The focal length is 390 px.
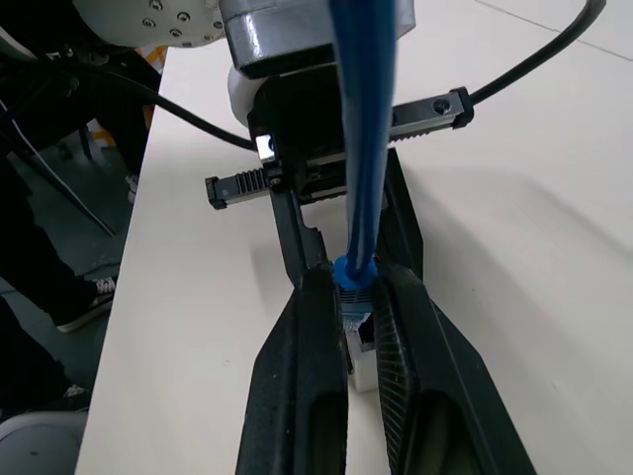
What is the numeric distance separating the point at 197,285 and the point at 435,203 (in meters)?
0.129

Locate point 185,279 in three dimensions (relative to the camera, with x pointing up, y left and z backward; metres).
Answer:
(-0.020, 0.062, -0.192)

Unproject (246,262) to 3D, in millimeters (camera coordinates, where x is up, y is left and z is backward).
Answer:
(-12, 32, -193)

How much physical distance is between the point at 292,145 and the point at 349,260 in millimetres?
57

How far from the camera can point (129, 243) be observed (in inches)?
8.49

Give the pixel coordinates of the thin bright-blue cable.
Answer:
(365, 128)

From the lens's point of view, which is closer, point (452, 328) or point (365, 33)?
point (365, 33)

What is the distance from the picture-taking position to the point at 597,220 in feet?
0.601

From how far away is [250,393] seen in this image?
62 mm

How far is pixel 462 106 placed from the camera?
0.452 ft

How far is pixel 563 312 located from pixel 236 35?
15.2 cm

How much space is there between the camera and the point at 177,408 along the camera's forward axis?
0.146 meters

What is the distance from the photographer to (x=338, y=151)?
12.9 centimetres

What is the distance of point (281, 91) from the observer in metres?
0.125

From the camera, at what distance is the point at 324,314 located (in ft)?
0.236

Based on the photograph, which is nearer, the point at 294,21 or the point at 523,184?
the point at 294,21

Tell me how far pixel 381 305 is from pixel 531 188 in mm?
165

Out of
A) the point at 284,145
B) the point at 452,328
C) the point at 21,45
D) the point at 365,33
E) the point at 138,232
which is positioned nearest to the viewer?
the point at 365,33
